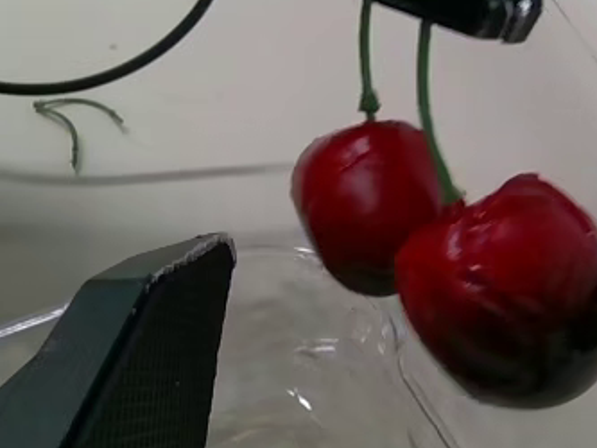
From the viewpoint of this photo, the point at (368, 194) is 10.4 centimetres away.
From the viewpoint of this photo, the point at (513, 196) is 8.2 centimetres away.
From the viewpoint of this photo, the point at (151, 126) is 35.4 centimetres away.
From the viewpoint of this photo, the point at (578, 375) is 7.9 centimetres away.
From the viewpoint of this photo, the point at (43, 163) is 33.8 centimetres away.
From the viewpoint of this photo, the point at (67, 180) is 33.2 centimetres away.
